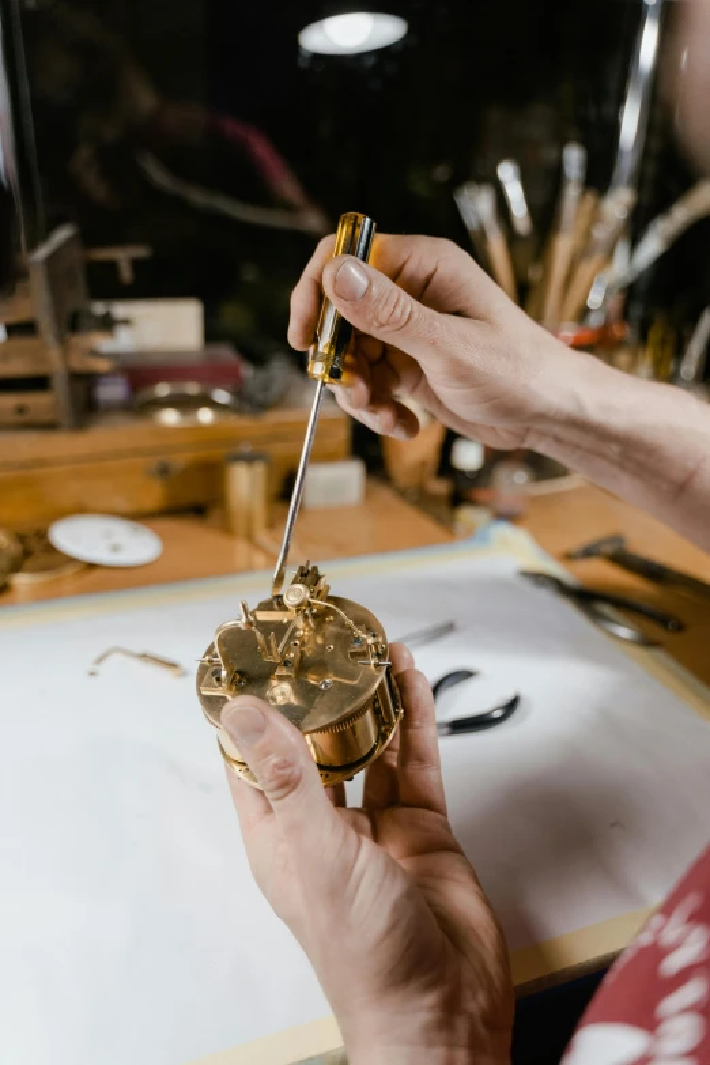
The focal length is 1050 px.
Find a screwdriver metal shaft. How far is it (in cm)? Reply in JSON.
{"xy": [298, 490], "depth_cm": 39.4}
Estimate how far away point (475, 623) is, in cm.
55.6
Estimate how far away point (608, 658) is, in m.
0.532
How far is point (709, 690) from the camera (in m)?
0.511
